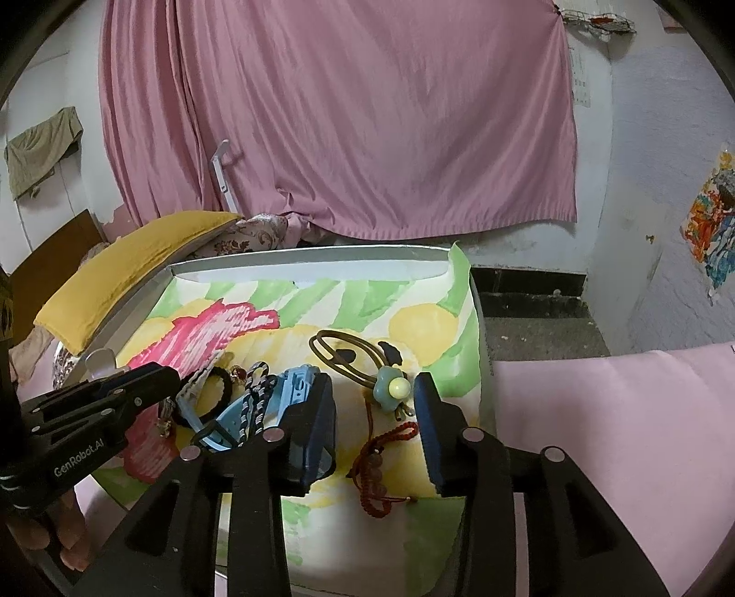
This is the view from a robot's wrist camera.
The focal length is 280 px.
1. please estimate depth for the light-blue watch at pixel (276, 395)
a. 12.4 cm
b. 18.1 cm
a
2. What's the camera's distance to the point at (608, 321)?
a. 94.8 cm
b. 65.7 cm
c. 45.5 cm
a
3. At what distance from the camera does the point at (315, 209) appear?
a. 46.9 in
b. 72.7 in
a
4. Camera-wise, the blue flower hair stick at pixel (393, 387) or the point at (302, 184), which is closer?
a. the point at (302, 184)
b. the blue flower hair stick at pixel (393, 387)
b
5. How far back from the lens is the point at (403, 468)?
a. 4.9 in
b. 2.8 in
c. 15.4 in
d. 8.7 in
a
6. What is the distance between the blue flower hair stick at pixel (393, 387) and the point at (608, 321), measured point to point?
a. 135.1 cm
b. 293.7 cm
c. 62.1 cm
a
